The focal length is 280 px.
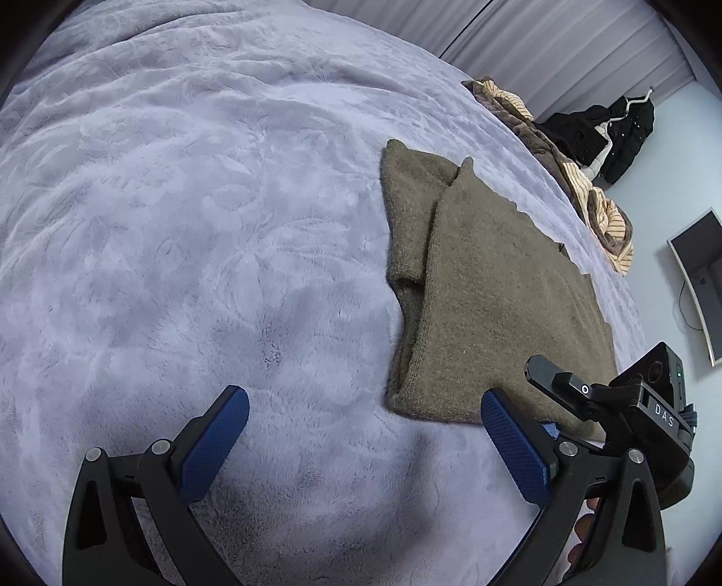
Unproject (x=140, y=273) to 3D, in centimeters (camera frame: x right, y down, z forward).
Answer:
(-10.8, -1.7, 10.2)

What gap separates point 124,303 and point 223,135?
0.481 feet

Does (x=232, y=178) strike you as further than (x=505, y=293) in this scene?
No

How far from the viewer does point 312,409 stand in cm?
11.5

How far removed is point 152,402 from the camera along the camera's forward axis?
8.3cm

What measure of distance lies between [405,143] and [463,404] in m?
0.260

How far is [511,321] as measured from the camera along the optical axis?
0.199 m

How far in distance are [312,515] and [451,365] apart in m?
0.109

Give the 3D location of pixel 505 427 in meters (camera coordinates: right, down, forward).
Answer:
(0.052, 0.044, 0.085)

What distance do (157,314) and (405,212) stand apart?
0.569ft

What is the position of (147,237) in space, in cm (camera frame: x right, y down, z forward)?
(-11.3, -3.6, 10.9)

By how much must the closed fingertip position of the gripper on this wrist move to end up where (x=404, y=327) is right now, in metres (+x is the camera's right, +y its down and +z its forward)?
(0.024, -0.023, 0.033)

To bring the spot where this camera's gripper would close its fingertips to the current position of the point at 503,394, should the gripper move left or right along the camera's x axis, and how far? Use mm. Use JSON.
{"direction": "right", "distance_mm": 57}

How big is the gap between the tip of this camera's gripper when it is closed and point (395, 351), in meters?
0.030

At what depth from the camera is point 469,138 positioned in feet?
1.203

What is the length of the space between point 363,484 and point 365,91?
41.9 cm

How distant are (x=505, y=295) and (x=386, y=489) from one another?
0.577ft

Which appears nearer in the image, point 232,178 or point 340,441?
point 340,441

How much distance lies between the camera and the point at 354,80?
303mm

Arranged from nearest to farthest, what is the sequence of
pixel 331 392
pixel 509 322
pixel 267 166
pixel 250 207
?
pixel 331 392 < pixel 250 207 < pixel 267 166 < pixel 509 322

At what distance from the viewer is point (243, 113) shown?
7.04 inches

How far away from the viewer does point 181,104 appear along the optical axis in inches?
5.99

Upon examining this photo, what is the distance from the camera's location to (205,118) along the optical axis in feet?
0.527

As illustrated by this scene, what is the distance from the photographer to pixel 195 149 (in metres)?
0.144

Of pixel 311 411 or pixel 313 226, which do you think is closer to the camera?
pixel 311 411

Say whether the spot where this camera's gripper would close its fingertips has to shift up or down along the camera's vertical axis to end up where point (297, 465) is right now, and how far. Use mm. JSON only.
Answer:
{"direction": "down", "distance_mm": 31}

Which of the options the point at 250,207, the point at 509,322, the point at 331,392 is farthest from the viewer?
the point at 509,322
